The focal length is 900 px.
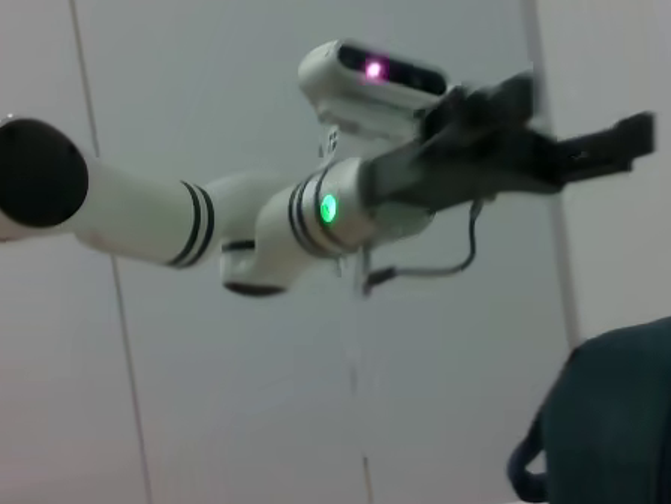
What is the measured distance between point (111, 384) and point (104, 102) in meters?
0.479

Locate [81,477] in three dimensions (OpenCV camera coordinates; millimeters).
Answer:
(-438, 389, 1594)

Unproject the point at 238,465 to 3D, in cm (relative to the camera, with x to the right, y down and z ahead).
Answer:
(-16.6, 36.8, 157.6)

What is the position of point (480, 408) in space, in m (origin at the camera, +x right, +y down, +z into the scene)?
(0.243, 0.264, 1.530)

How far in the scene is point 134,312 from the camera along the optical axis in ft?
5.095

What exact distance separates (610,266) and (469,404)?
14.32 inches

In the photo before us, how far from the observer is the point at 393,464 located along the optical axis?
1.556m

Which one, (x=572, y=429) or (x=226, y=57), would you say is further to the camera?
(x=226, y=57)

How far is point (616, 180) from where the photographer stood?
1.244m

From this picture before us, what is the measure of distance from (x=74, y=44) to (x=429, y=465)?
3.032ft

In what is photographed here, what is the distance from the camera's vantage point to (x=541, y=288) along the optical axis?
59.17 inches

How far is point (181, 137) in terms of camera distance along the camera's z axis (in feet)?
4.985

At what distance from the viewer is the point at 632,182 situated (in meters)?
1.187

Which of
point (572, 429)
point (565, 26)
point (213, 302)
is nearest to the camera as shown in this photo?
point (572, 429)

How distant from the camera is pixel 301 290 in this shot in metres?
1.531

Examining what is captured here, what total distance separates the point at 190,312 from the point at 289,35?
19.47 inches

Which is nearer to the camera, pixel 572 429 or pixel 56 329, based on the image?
pixel 572 429

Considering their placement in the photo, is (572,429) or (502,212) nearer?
(572,429)

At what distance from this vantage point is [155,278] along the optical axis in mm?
1542

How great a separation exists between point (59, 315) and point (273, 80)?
0.541 m

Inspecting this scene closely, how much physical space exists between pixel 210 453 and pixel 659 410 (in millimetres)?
1333

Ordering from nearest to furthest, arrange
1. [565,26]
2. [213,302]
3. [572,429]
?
[572,429] < [565,26] < [213,302]

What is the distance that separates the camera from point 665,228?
111.9 cm
